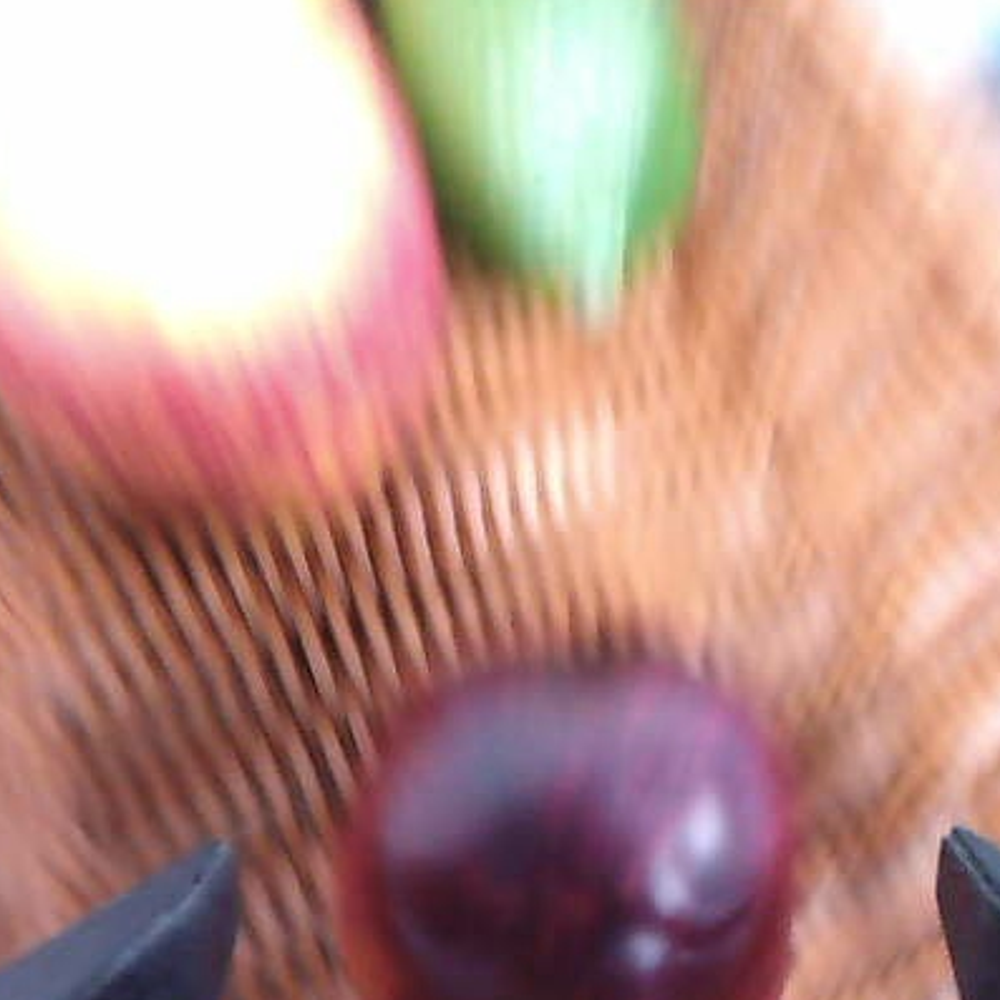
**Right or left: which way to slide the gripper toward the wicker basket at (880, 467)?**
That's right.

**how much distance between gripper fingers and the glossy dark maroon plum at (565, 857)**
Roughly 0.8 cm.

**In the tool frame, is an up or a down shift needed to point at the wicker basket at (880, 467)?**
It's up in the gripper's frame.

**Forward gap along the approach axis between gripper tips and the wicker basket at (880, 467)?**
Still 8.1 cm.

